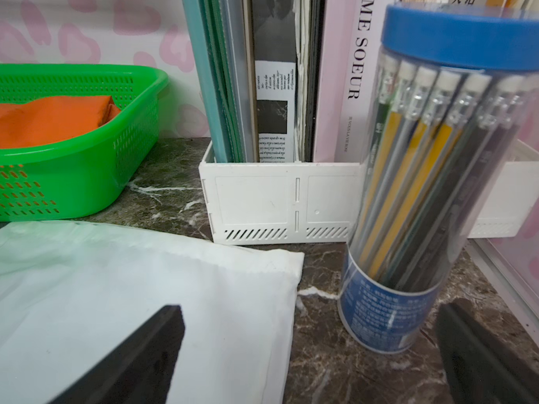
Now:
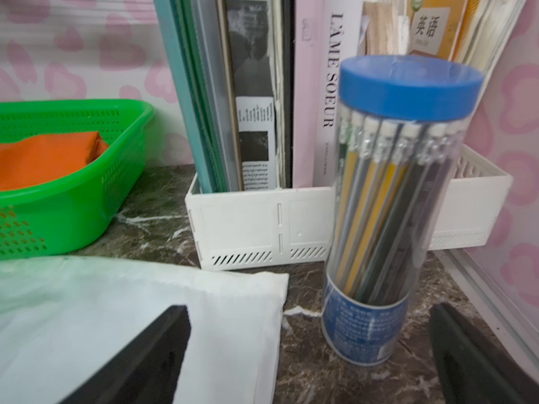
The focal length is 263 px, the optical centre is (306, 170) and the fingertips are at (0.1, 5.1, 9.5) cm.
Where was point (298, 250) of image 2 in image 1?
[314, 228]
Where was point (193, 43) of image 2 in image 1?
out of view
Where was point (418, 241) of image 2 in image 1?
[462, 222]
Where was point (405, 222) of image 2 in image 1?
[452, 199]
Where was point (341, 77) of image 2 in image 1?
[387, 21]
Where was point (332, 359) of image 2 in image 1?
[348, 344]
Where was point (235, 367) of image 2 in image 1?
[247, 346]
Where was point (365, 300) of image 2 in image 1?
[392, 285]
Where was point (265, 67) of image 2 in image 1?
[288, 27]
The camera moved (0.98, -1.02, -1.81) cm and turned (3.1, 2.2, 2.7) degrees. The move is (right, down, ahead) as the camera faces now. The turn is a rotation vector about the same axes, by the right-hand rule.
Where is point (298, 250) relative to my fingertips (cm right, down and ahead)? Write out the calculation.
Match in image 1: (314, 228)
Lens distortion: small
Without the rotation = (314, 228) rotated by (-3.1, -2.2, -2.7) degrees = (307, 243)
Parallax in x = 307 - 298 = 9 px, too small to triangulate
Depth by eye: about 28.2 cm
Right of the camera: about -0.9 cm
Down from the camera: about 8.0 cm
Offset = (right, down, depth) - fingertips = (-0.9, 8.0, 28.2) - (0.1, 5.1, 9.5) = (-1.0, 2.9, 18.7) cm
Would closing now pinch that exact spot? no
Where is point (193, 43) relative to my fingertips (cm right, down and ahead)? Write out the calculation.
Match in image 1: out of view, so can't triangulate
Depth by eye: about 19.7 cm
Right of the camera: about -8.5 cm
Down from the camera: about -8.9 cm
Offset = (right, down, depth) - fingertips = (-8.5, -8.9, 19.7) - (0.1, 5.1, 9.5) = (-8.6, -14.0, 10.2) cm
Would closing now pinch that exact spot? no
